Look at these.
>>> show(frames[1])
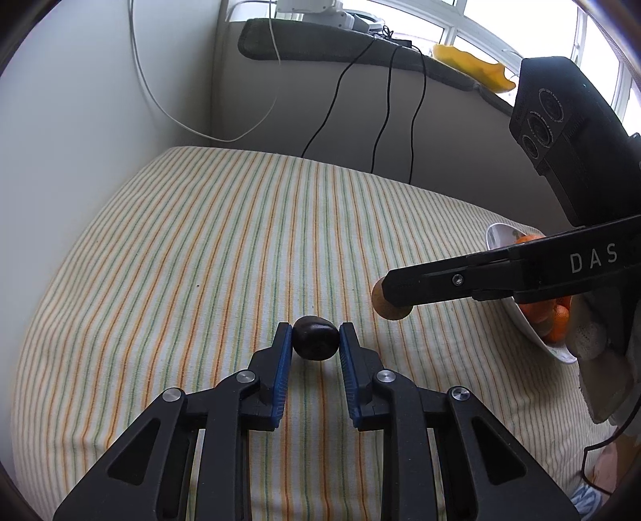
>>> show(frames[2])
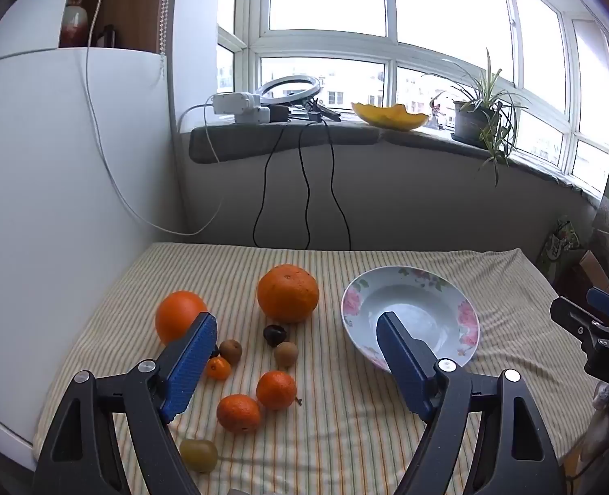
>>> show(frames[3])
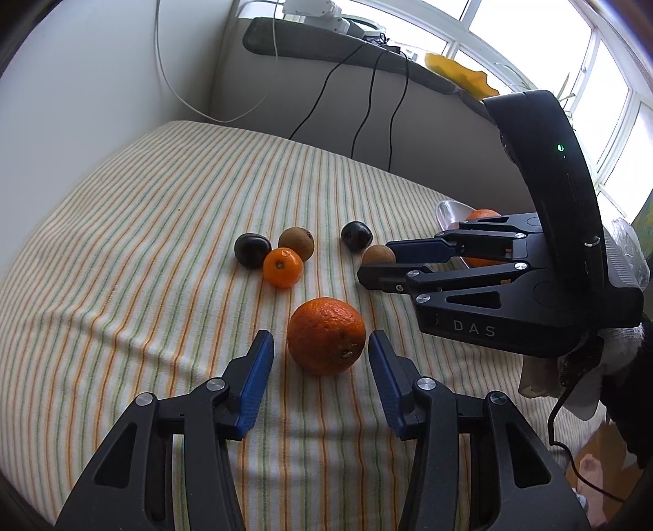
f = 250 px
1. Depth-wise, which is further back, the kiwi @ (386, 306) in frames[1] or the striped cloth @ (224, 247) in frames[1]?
the striped cloth
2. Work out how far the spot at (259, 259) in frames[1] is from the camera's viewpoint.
around 17 centimeters
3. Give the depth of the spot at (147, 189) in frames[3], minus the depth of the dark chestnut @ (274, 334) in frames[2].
-8 centimeters
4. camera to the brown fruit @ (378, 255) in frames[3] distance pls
around 18 centimeters
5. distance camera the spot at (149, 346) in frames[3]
around 10 centimeters
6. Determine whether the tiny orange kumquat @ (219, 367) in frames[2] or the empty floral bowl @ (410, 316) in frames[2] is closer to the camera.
the tiny orange kumquat
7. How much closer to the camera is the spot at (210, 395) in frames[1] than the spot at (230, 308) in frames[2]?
24 centimeters
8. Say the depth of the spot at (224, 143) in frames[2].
around 49 centimeters
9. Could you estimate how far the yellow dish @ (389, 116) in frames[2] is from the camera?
around 46 centimeters
